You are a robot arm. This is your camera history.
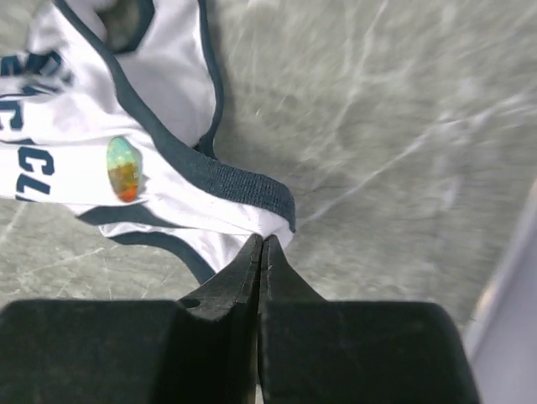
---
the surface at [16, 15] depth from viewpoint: 26.9 centimeters.
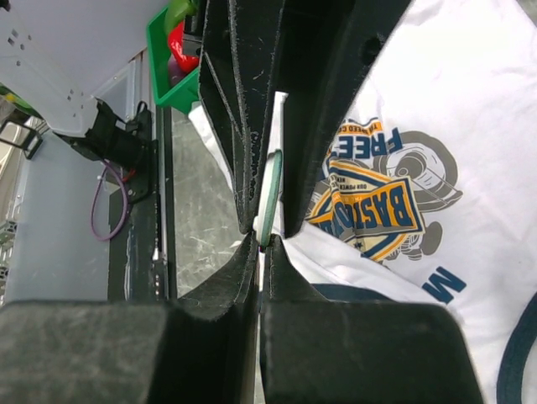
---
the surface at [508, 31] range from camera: 34.4 centimeters.
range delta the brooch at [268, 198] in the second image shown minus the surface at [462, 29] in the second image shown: -24.7 centimeters.
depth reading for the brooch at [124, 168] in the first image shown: 23.9 centimeters.
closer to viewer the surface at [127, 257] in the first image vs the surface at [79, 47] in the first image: The surface at [79, 47] in the first image.
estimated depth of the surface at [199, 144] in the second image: 55.8 centimeters.
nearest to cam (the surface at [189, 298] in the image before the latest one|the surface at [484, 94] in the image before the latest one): The surface at [189, 298] in the image before the latest one.
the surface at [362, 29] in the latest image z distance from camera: 11.2 centimeters.
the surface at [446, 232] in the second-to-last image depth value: 27.8 centimeters.
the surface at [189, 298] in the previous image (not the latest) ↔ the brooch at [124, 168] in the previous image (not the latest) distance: 18.9 centimeters.
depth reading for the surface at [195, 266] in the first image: 28.7 centimeters.
